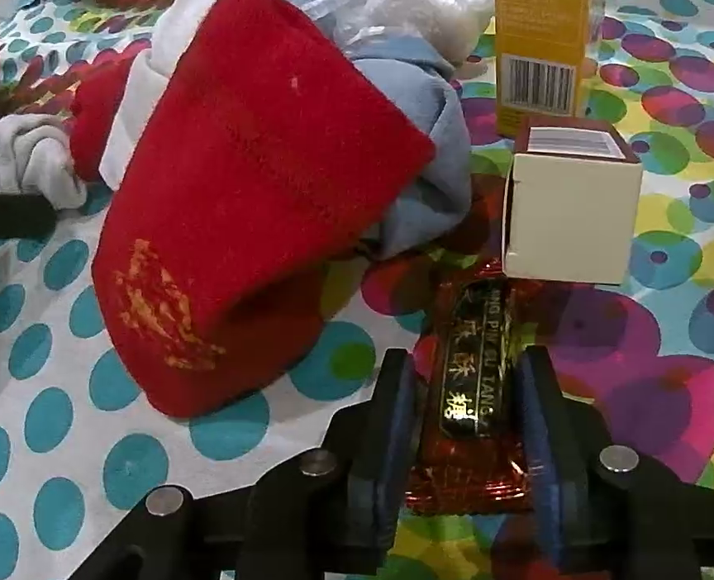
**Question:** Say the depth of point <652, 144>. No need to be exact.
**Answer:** Roughly 16 cm.

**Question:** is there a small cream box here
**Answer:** yes

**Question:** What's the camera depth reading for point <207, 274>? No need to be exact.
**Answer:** Somewhere near 10 cm.

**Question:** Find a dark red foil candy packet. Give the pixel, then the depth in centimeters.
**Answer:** <472, 383>, 11 cm

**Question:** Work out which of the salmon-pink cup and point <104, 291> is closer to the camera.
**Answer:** There isn't a salmon-pink cup in this view.

